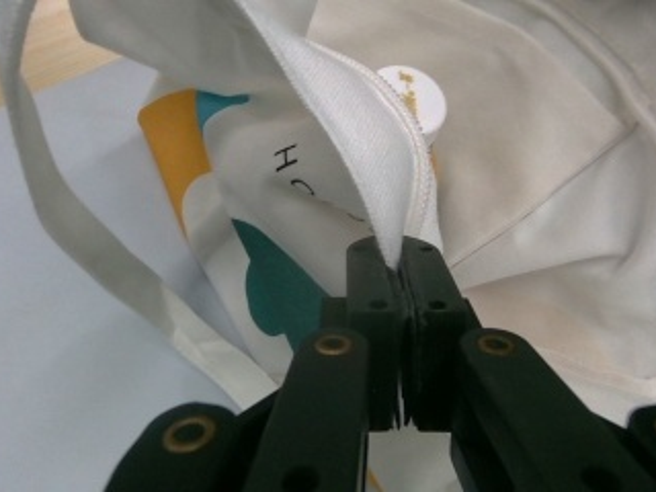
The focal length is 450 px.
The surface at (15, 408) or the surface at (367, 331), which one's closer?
the surface at (367, 331)
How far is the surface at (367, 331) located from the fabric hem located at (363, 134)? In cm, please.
around 4.0 centimeters
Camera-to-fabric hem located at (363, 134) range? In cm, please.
around 9.2 centimeters
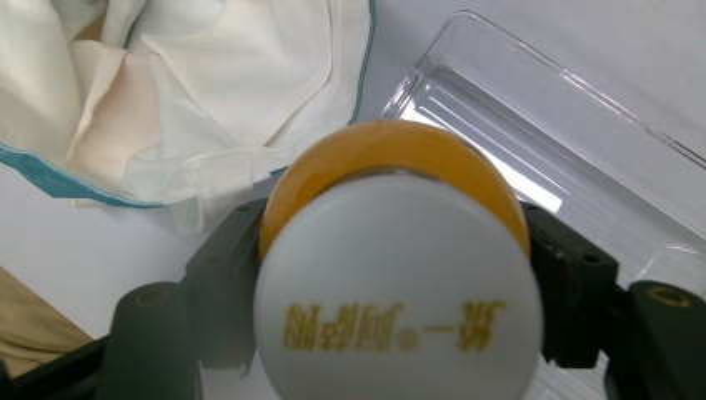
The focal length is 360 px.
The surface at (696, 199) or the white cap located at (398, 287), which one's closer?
the white cap located at (398, 287)
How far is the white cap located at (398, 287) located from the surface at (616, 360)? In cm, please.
around 4.6 centimeters
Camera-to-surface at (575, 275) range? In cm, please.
around 6.9 centimeters
